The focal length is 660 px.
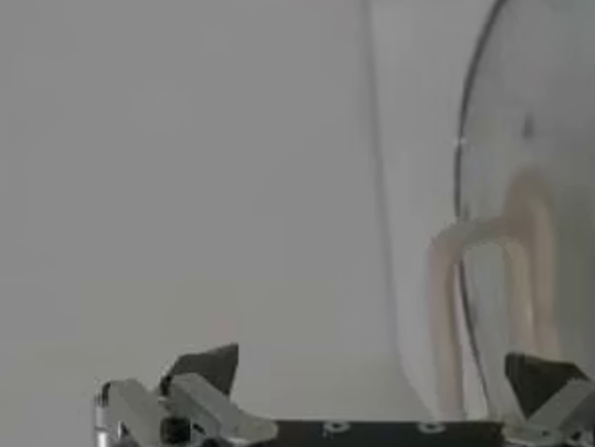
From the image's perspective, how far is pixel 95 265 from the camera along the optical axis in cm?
55.5

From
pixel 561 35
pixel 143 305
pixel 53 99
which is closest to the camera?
pixel 561 35

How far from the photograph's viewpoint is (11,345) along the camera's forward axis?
1.839 ft

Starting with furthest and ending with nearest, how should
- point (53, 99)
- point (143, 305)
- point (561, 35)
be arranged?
point (143, 305)
point (53, 99)
point (561, 35)

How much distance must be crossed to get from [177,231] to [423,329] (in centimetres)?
21.8

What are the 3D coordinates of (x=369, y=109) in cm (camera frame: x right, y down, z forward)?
(6.2, -9.7, 55.6)

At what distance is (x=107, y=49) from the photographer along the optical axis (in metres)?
0.52

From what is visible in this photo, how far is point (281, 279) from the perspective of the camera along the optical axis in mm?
578

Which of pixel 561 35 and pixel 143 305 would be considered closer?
pixel 561 35

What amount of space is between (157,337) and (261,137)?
0.19m

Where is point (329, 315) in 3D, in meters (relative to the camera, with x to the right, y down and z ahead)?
(0.029, 0.082, 0.591)

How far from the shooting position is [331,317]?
0.59 metres

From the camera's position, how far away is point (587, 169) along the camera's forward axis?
24.0cm

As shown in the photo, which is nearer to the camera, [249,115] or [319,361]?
[249,115]

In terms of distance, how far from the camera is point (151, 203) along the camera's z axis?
55.0 cm

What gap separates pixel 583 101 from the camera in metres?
0.24

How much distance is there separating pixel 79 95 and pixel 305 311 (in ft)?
0.85

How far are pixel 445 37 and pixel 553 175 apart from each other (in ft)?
0.44

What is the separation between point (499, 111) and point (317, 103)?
0.26 metres

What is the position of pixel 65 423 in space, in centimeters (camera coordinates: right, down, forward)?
(-19.8, 17.1, 58.0)

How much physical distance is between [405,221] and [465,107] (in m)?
0.16

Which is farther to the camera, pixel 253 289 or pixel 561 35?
pixel 253 289

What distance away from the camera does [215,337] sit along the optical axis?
583 mm
